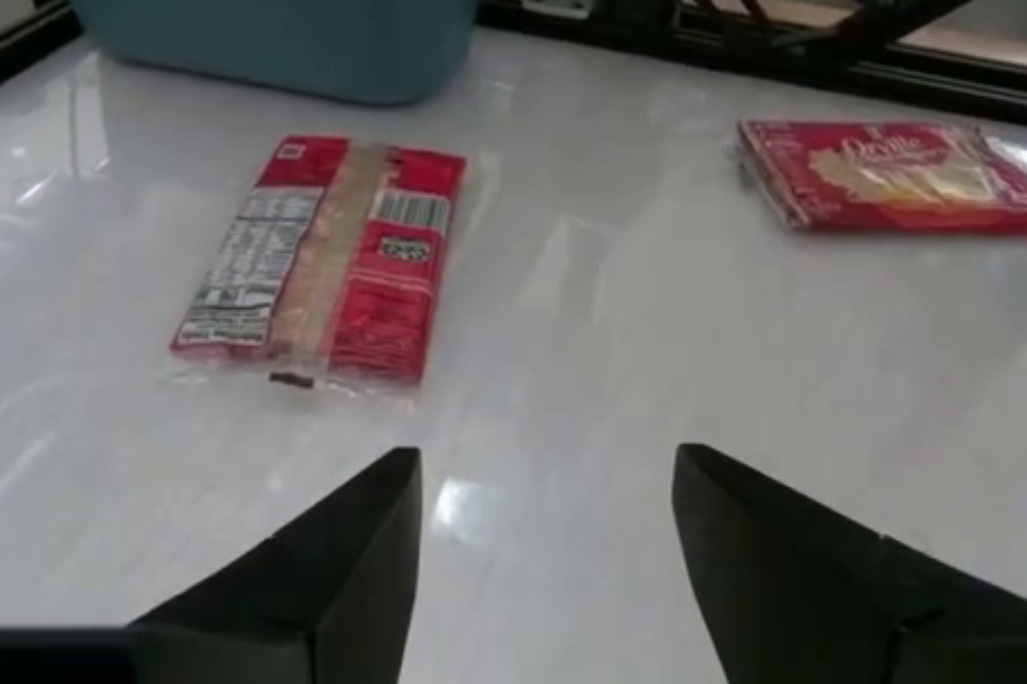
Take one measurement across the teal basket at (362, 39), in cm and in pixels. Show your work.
True span ≈ 23.9 cm
Opposite edges: (84, 25), (472, 25)
Span in the image = 472 − 84 = 388 px
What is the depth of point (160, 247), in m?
0.34
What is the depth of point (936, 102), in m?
0.50
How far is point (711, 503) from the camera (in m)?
0.09
